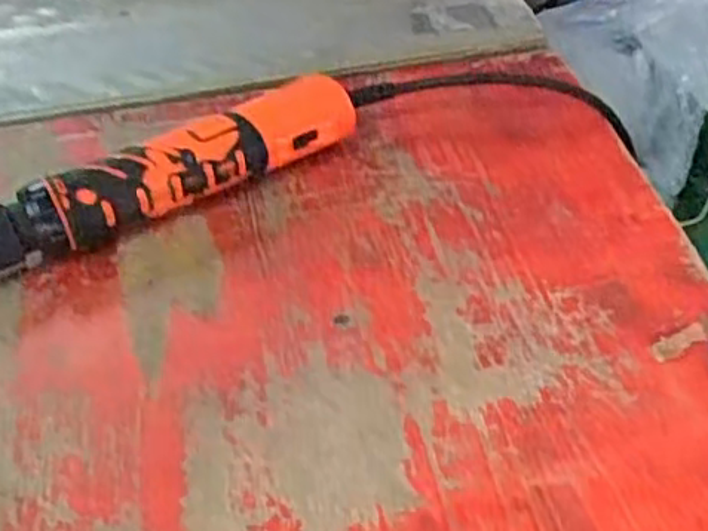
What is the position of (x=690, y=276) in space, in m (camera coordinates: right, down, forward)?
(0.163, 0.005, 0.442)

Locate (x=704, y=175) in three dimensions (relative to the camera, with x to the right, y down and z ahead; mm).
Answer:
(630, -162, 1645)

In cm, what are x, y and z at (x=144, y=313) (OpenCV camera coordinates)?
(-10.2, 2.3, 44.9)

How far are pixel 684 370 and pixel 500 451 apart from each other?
3.61 inches

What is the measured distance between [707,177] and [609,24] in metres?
0.331

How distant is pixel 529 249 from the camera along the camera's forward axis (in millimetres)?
466

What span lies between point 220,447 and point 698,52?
1.435 meters

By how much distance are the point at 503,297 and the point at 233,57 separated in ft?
0.983

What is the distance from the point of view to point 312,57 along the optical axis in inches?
25.11

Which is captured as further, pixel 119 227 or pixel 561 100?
pixel 561 100

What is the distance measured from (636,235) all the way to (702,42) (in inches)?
49.49

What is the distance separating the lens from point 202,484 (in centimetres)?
37.1

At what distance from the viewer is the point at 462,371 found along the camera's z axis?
15.99 inches

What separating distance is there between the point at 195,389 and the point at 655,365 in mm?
203

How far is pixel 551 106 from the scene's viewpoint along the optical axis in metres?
0.554

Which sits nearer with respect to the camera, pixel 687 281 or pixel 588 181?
pixel 687 281

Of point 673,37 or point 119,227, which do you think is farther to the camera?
point 673,37

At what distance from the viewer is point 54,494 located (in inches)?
14.77

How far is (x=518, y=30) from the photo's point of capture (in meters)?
0.648

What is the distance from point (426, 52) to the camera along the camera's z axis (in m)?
0.630

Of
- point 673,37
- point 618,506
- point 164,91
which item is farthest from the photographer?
point 673,37

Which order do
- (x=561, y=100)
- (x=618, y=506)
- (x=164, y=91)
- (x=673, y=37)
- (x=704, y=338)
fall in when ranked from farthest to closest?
(x=673, y=37) → (x=164, y=91) → (x=561, y=100) → (x=704, y=338) → (x=618, y=506)

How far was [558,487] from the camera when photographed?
1.165ft
